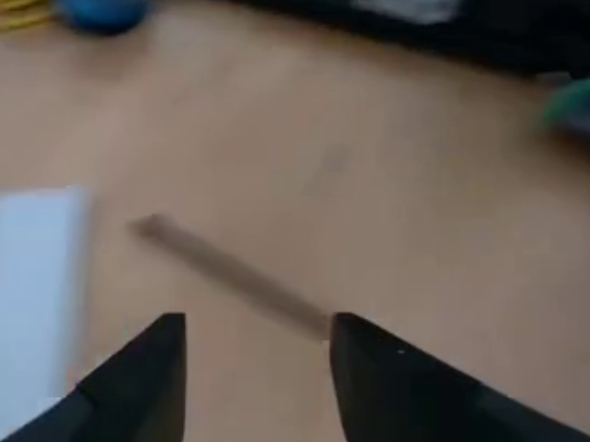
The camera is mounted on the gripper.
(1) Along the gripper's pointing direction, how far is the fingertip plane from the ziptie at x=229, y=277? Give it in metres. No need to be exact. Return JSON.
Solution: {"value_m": 0.13}
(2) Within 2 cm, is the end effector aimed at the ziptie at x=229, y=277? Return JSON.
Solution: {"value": false}
